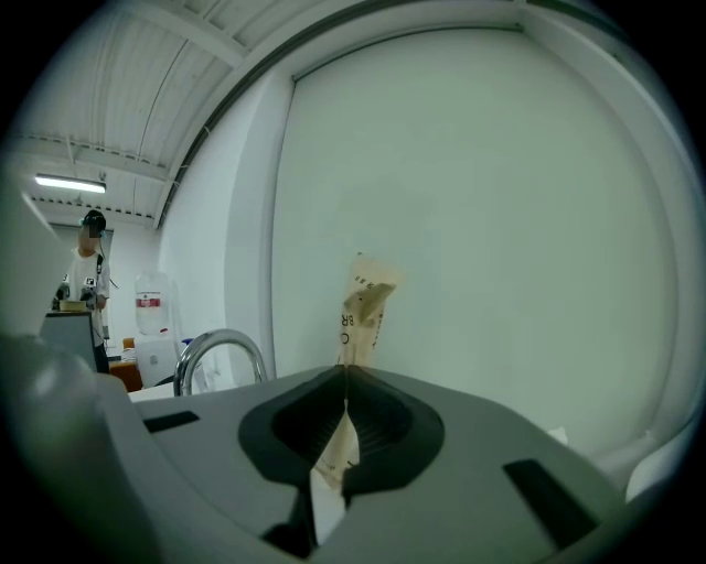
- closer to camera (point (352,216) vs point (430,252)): point (430,252)
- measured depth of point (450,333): 31 centimeters
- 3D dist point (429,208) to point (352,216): 19 centimeters
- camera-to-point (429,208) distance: 34 centimeters
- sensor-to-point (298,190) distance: 52 centimeters
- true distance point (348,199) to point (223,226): 41 centimeters
